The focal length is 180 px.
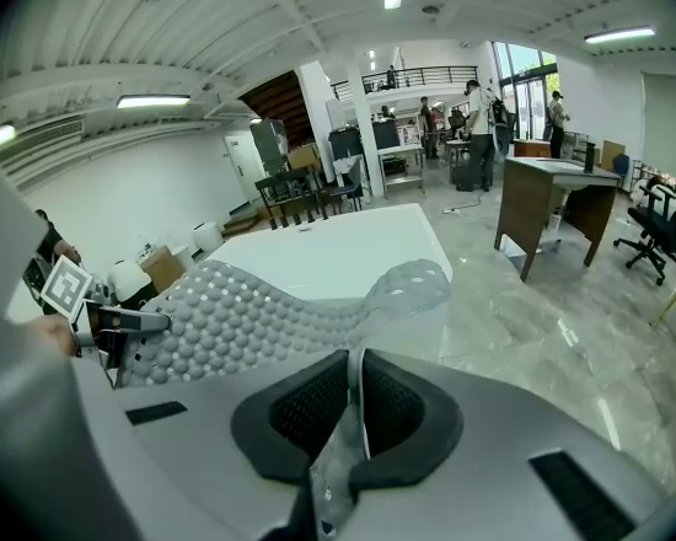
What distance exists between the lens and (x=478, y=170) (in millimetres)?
2128

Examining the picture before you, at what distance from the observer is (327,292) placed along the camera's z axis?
23.33 inches

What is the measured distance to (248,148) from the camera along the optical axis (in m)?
4.50

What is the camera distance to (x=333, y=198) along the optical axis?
10.203 feet

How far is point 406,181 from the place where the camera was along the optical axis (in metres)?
2.87

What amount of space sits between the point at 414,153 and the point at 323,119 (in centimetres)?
203.3

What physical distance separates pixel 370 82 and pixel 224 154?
15.371 ft

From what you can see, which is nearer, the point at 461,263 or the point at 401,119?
the point at 461,263

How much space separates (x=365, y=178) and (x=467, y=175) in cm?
166.8

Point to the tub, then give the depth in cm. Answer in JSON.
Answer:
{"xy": [333, 255], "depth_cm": 78.3}

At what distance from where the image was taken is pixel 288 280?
0.71 meters

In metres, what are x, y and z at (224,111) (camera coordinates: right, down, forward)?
(-2.589, -3.407, 2.907)

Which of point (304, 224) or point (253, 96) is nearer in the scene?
point (304, 224)

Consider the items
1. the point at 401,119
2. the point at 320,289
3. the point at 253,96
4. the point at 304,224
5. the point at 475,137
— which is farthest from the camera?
the point at 401,119

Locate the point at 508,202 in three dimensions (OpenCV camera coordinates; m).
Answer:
(1.209, -0.470, 0.957)

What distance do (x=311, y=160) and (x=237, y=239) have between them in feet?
7.85

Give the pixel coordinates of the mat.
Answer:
(240, 316)

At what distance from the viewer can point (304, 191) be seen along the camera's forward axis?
3286 mm

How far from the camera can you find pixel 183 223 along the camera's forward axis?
300.2cm
